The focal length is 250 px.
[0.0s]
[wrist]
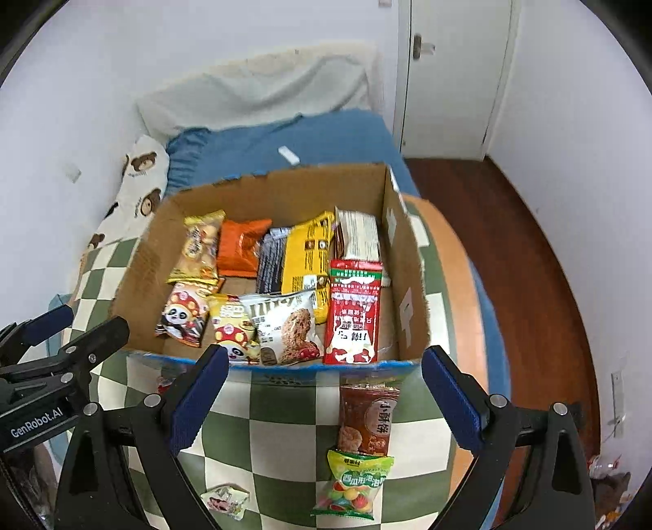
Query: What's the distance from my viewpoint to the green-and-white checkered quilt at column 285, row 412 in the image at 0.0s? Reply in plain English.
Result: Around 0.253 meters.
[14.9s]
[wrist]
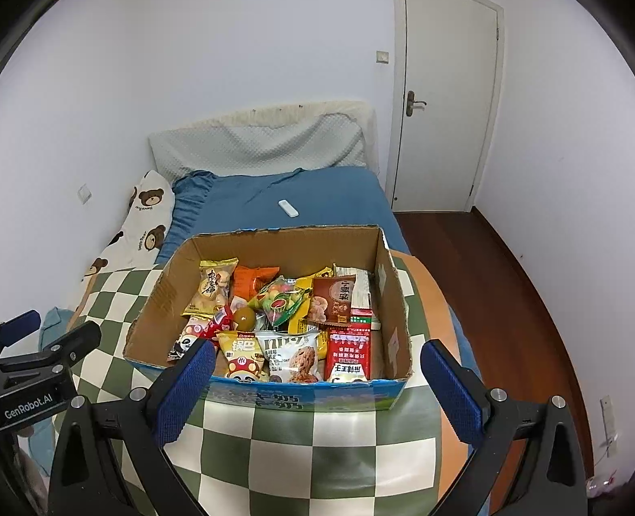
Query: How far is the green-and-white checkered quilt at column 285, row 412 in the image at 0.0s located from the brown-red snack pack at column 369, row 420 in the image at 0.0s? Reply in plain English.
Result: I get 0.093 meters.
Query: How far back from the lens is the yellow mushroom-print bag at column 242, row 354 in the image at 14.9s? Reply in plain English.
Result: The yellow mushroom-print bag at column 242, row 354 in the image at 14.9s sits about 0.292 meters away.
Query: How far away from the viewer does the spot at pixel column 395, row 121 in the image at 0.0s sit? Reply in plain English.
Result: I'd estimate 1.478 meters.
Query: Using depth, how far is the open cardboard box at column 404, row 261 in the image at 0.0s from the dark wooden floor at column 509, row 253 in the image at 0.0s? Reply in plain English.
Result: Around 1.466 meters, point to point.
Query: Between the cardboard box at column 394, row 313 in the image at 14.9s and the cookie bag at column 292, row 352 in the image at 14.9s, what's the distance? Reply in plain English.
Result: Best guess: 0.131 meters.
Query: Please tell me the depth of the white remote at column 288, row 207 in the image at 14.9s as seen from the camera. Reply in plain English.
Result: Around 1.267 meters.
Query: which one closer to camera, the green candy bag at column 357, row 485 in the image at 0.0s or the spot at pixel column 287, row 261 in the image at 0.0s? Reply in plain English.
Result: The green candy bag at column 357, row 485 in the image at 0.0s is nearer.
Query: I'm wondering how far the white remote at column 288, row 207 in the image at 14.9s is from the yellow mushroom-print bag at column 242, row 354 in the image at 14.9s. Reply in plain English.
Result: That's roughly 1.048 meters.
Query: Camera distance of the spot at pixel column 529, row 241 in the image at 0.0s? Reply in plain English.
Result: About 1.292 meters from the camera.
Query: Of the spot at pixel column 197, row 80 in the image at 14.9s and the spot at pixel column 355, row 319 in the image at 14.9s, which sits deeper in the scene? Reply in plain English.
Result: That's the spot at pixel column 197, row 80 in the image at 14.9s.
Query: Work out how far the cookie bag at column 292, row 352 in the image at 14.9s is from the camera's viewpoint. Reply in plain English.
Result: The cookie bag at column 292, row 352 in the image at 14.9s sits about 0.285 meters away.
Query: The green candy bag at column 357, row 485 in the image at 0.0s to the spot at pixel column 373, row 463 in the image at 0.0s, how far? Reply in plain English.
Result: Looks like 0.033 meters.
